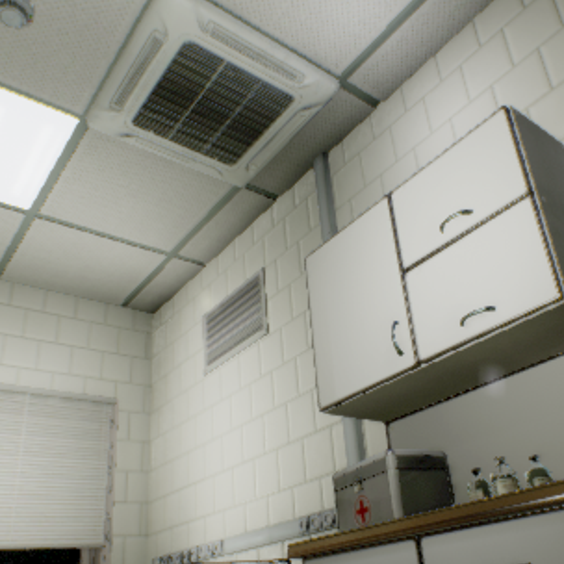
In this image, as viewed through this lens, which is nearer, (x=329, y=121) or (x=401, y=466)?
(x=401, y=466)

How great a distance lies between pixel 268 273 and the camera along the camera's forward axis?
13.3 feet

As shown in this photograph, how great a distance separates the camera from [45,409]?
15.0ft

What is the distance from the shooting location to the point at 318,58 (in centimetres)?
318

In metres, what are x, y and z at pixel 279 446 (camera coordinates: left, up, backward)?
(0.01, -0.98, -3.46)

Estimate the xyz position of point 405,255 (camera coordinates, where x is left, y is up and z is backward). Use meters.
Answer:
(-0.50, 0.10, -2.37)

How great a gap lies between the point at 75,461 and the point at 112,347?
1.03m

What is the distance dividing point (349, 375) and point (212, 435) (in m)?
1.96

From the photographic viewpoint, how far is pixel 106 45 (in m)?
3.08

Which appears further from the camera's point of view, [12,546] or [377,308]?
[12,546]

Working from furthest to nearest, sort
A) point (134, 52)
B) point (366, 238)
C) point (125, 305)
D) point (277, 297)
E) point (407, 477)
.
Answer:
point (125, 305), point (277, 297), point (134, 52), point (366, 238), point (407, 477)

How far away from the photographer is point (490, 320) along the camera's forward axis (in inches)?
76.6

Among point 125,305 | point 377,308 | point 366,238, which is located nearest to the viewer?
point 377,308

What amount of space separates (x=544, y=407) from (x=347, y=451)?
42.5 inches

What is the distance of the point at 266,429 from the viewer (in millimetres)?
3608

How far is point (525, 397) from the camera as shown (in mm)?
2206

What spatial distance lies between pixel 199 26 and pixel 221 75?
284mm

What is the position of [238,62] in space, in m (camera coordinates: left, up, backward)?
(0.20, 1.08, -3.10)

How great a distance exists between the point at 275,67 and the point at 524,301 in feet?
6.21

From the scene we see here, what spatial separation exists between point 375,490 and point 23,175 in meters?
2.93

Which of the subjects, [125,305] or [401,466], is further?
[125,305]

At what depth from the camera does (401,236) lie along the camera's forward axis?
2.42 metres

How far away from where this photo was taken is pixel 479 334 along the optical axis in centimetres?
197
